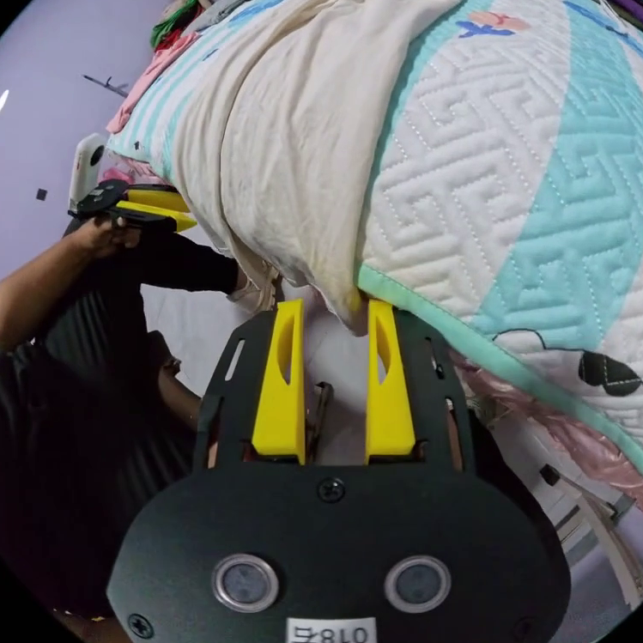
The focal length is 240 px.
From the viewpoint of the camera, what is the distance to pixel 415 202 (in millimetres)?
90

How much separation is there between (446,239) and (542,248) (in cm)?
3.9

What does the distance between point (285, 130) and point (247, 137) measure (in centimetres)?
3.8

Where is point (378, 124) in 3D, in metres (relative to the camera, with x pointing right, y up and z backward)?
(0.025, 0.089, -0.085)

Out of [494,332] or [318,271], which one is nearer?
[494,332]

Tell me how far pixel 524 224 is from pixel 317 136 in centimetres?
10.6

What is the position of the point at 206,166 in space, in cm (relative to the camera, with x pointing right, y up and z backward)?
(-9.9, 12.8, -16.4)

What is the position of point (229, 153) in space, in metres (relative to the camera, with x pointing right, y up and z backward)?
(-0.070, 0.121, -0.143)

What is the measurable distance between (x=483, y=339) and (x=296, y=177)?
124 mm

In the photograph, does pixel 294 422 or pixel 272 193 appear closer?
pixel 294 422

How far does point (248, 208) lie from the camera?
0.150m

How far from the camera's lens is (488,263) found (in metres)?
0.080

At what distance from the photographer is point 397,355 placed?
85 millimetres

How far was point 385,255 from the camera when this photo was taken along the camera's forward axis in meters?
0.109

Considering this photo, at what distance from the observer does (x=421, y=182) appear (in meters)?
0.086

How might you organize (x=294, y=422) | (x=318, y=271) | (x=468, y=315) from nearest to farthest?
(x=294, y=422) < (x=468, y=315) < (x=318, y=271)

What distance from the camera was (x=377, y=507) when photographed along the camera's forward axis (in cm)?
4.3

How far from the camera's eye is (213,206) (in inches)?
6.89

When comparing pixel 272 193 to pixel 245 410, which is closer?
pixel 245 410

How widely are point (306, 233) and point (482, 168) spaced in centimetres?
9.1

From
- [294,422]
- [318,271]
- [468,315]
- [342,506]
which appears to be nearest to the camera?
[342,506]

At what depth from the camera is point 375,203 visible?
101mm

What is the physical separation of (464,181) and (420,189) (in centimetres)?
1.9
